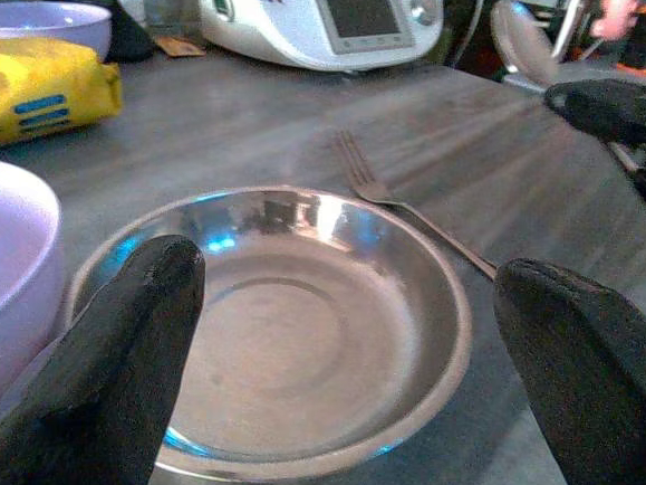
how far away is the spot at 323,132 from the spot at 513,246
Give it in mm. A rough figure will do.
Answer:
approximately 192 mm
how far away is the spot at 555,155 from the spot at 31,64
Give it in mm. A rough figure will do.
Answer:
approximately 413 mm
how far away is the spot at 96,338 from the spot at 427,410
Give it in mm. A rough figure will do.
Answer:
approximately 111 mm
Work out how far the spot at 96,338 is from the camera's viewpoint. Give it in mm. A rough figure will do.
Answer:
approximately 62 mm
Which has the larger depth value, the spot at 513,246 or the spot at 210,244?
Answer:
the spot at 513,246
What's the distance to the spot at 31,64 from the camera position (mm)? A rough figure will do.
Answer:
approximately 307 mm
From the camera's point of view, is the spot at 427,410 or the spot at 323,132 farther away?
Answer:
the spot at 323,132
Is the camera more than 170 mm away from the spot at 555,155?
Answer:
yes
